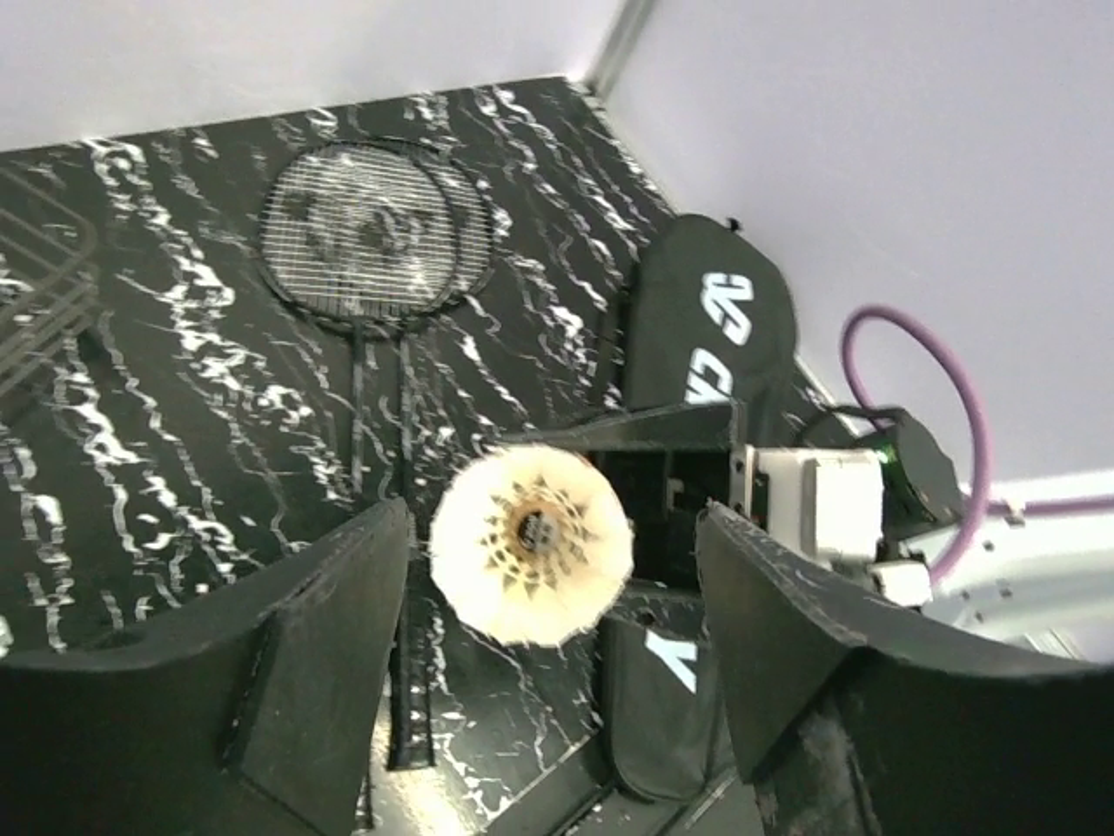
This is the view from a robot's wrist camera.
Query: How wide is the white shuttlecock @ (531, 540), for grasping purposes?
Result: 6.9 cm
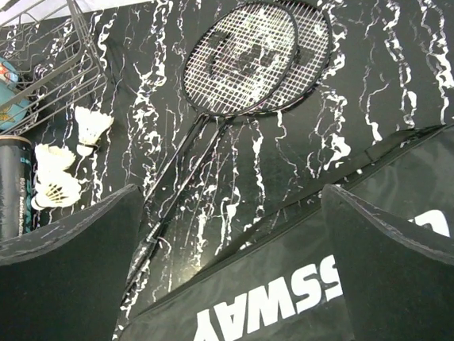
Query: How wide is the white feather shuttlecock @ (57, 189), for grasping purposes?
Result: 8.0 cm
